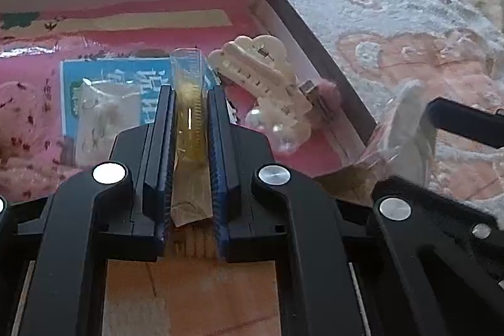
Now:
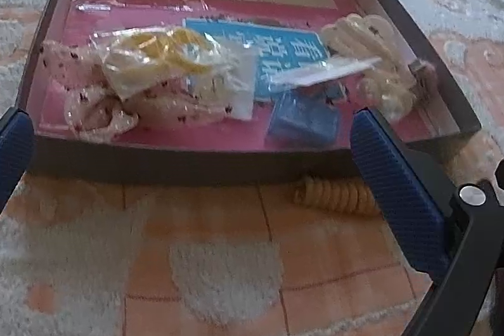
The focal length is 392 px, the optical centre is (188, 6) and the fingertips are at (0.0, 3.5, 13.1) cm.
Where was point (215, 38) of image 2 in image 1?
[92, 81]
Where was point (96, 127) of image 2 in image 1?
out of view
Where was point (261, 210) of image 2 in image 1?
[144, 266]
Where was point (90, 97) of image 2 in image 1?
out of view
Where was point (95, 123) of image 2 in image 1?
out of view
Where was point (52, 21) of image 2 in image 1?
out of view
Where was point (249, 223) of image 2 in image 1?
[131, 280]
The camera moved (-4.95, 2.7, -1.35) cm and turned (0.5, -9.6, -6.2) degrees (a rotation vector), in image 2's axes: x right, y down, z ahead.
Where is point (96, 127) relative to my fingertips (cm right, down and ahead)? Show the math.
Same point in image 1: out of view, so can't triangulate
Depth by eye ≈ 18.7 cm
Right of the camera ≈ -4.7 cm
Down from the camera ≈ 6.1 cm
From the fingertips = (right, down, depth) - fingertips = (-4.7, 6.1, 18.7) - (0.0, 3.5, 13.1) = (-4.7, 2.6, 5.6) cm
Between the fingers? no
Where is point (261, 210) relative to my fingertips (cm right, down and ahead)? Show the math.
Same point in image 1: (144, 266)
Lens distortion: too large to triangulate
Depth by eye ≈ 19.0 cm
Right of the camera ≈ 4.0 cm
Down from the camera ≈ 11.2 cm
From the fingertips = (right, down, depth) - fingertips = (4.0, 11.2, 19.0) - (0.0, 3.5, 13.1) = (4.0, 7.7, 5.9) cm
Between the fingers? no
